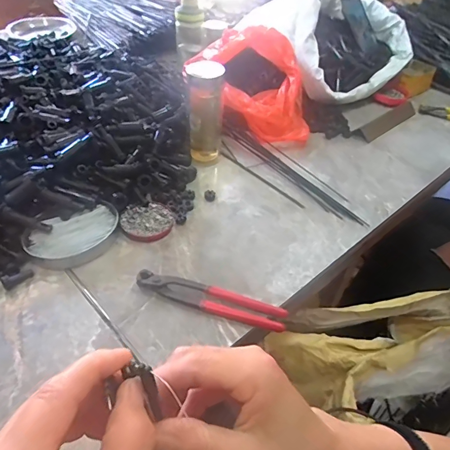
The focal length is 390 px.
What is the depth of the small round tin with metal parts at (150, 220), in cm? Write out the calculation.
Endpoints: (119, 222), (175, 222)
Actual size ≈ 8.7 cm
Apparent size = 175 - 119 = 56 px
Depth = focal length × actual size / apparent size = 390 × 8.7 / 56 = 60.6 cm
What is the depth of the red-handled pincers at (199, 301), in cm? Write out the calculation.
Endpoints: (136, 278), (285, 326)
Actual size ≈ 20.6 cm
Apparent size = √((285 - 136)² + (326 - 278)²) = 157 px
Depth = focal length × actual size / apparent size = 390 × 20.6 / 157 = 51.2 cm
